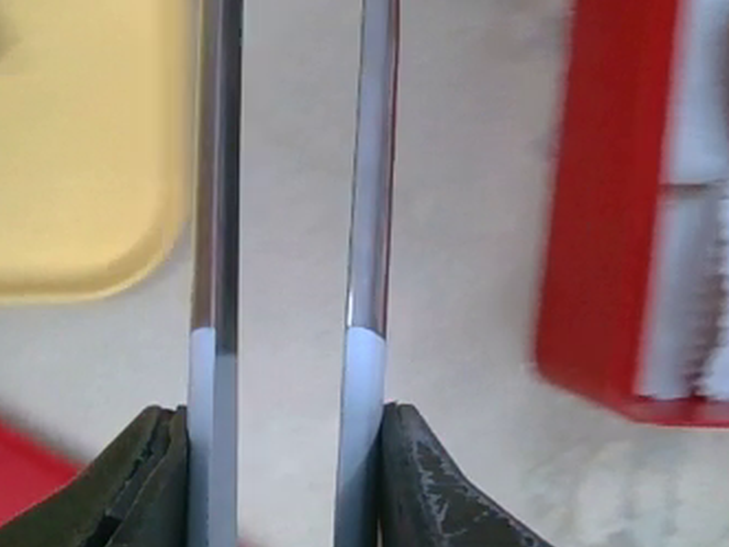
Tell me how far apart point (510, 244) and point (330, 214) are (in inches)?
2.74

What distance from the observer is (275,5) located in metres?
0.31

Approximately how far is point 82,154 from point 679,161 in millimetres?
211

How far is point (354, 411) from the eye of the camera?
0.421 ft

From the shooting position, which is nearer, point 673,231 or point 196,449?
point 196,449

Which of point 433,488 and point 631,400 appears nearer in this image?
point 433,488

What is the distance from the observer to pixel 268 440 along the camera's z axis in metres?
0.33

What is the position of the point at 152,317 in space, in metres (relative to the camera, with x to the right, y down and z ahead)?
(-0.070, 0.014, 0.310)

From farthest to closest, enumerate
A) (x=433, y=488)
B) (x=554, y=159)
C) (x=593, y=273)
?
(x=554, y=159) → (x=593, y=273) → (x=433, y=488)

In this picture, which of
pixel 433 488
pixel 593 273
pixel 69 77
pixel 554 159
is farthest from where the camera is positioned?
pixel 554 159

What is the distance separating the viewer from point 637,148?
301 mm

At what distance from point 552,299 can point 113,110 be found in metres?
0.17

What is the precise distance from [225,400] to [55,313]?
0.19 meters

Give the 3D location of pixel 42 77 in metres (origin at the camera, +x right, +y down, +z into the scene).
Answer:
(-0.100, -0.061, 0.289)

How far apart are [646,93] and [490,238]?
77 mm

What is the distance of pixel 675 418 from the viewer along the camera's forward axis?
0.31 metres

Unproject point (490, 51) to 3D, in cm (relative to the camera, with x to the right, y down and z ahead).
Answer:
(4.5, -7.9, 33.8)

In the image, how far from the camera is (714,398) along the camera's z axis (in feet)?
1.20

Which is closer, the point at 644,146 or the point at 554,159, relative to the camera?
the point at 644,146

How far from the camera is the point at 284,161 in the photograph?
31.9cm

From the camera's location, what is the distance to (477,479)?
0.35m

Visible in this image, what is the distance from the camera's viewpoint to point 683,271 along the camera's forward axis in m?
0.35
